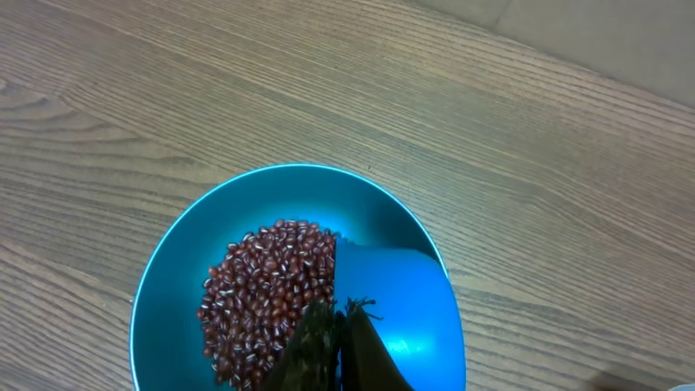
| the blue bowl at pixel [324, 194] L-R distance from jaws | 1.4 cm left. |
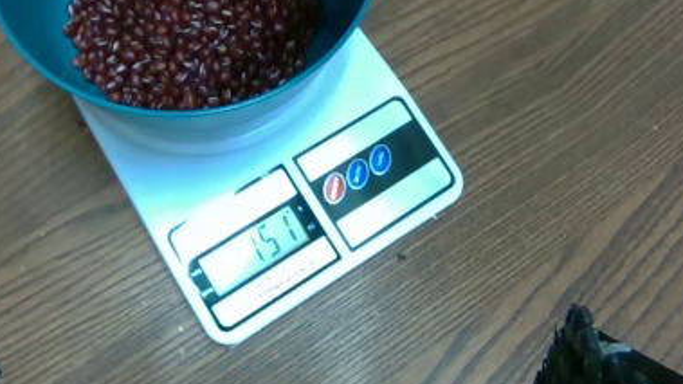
| the small white scale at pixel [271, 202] L-R distance from jaws | 0.4 cm left. |
